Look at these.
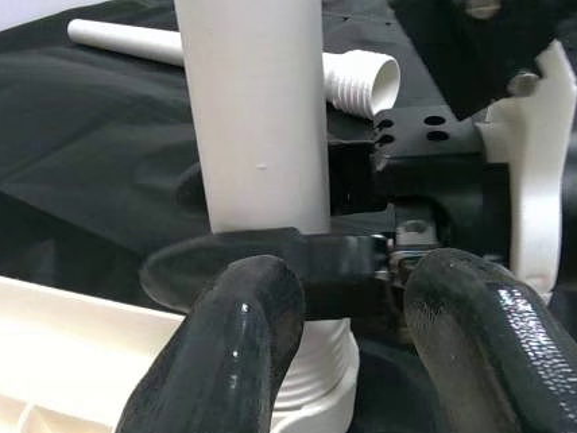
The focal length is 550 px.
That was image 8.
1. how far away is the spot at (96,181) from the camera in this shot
34.1 centimeters
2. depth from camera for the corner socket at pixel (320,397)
19.9 centimeters
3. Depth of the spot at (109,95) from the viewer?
44.0 centimeters
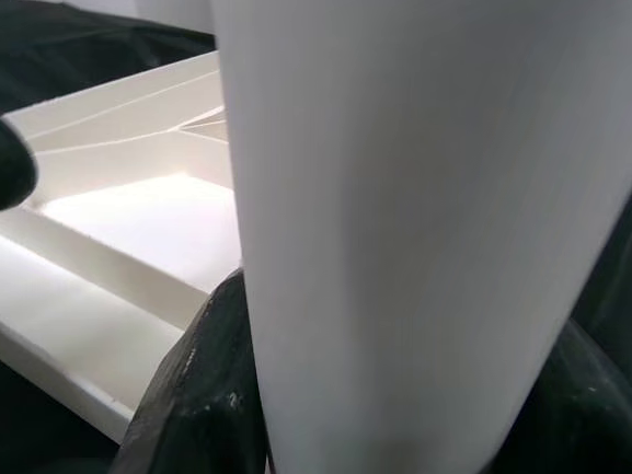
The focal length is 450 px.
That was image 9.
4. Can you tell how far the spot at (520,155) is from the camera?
4.8 centimeters
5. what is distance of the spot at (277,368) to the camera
5.9 centimeters
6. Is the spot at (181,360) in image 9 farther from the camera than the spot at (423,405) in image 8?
No
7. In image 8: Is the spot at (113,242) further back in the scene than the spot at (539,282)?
Yes
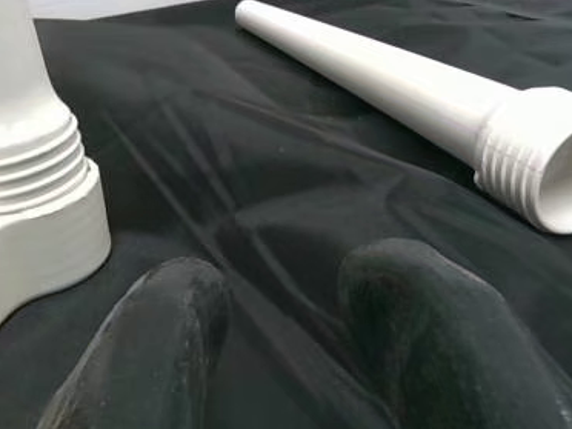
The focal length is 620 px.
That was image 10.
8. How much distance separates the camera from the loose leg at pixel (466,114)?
26.6 centimeters
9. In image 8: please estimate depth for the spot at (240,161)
17.0 centimeters
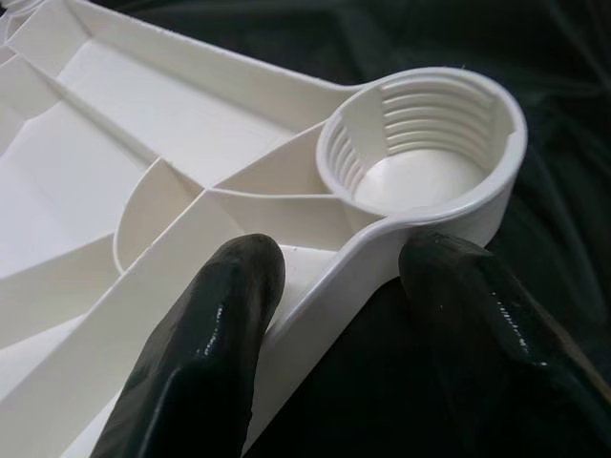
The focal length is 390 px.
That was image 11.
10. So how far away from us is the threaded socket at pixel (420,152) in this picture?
14.2 centimeters
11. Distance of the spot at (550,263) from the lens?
10.4 centimeters
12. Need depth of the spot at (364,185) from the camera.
13.7 centimeters
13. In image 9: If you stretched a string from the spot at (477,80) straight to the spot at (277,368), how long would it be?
4.2 centimeters
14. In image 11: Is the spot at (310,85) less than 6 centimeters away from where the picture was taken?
No
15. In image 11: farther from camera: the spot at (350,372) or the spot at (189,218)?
The spot at (189,218)
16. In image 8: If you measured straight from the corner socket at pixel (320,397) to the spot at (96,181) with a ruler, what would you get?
21.1 centimeters
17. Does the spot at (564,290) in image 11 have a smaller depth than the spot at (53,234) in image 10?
Yes
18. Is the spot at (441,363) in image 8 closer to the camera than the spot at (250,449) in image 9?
No
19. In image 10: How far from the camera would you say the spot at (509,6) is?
54.3 centimeters
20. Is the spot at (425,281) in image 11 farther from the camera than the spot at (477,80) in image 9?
Yes
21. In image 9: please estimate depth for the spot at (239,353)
6.1 centimeters
